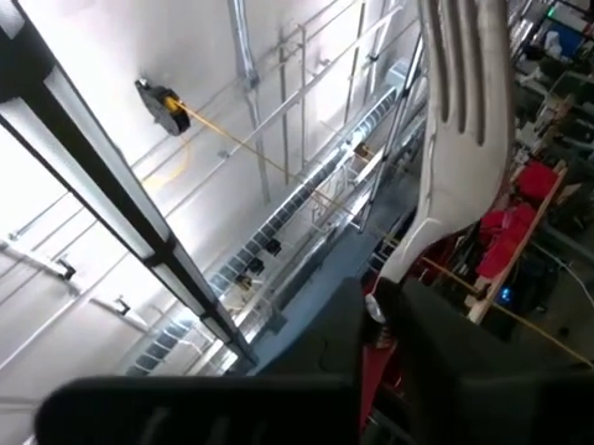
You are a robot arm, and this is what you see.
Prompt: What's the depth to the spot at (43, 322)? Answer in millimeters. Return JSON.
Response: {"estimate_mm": 3243}

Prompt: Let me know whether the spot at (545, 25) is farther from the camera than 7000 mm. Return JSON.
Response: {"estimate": false}

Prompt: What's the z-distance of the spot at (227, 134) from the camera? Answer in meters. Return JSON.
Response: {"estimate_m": 3.403}

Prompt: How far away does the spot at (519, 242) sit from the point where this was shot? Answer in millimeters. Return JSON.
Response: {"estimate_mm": 2485}

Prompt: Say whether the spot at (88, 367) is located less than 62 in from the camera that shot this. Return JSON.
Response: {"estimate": false}

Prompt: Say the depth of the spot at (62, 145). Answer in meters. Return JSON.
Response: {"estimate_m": 1.343}

